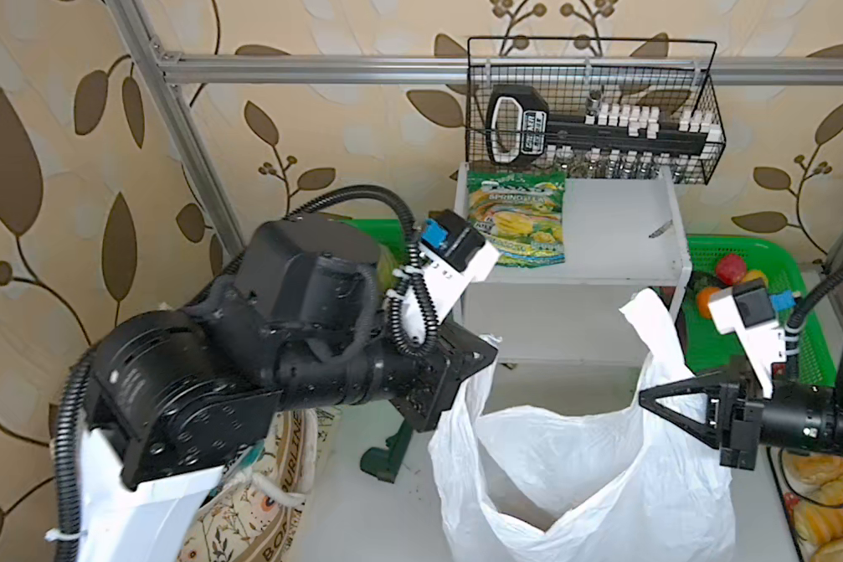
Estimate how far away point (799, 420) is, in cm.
49.5
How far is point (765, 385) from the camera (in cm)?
49.8
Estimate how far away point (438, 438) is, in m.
0.546
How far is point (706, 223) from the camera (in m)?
1.188
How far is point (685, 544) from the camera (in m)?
0.605
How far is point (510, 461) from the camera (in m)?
0.665
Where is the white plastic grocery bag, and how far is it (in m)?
(564, 513), 0.576 m
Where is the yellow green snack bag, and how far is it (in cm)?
(522, 217), 78.3 cm
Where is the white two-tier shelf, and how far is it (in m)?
(618, 228), 0.815 m
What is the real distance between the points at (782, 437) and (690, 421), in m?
0.077
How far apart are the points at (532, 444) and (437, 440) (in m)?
0.148
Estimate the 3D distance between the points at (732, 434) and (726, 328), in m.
0.085
